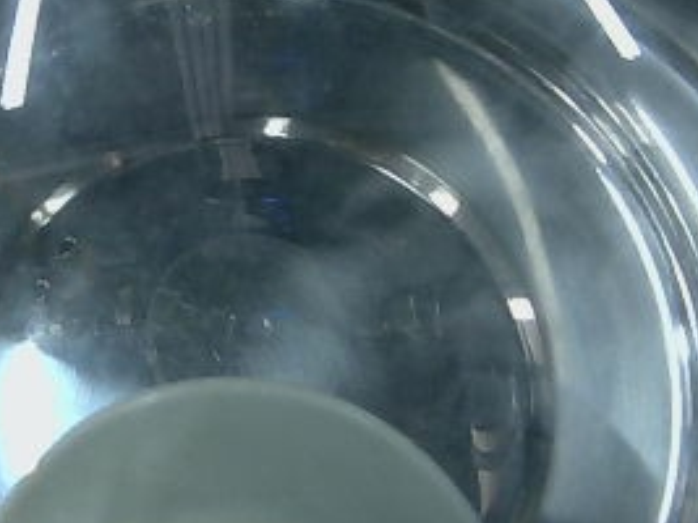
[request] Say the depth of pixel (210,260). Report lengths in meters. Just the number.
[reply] 0.24
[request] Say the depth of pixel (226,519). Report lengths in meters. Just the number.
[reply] 0.13
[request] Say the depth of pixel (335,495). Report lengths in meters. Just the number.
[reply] 0.14
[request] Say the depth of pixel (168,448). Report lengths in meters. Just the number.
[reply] 0.14
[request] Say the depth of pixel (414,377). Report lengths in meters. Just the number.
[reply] 0.25
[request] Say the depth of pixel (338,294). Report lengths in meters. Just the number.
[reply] 0.25
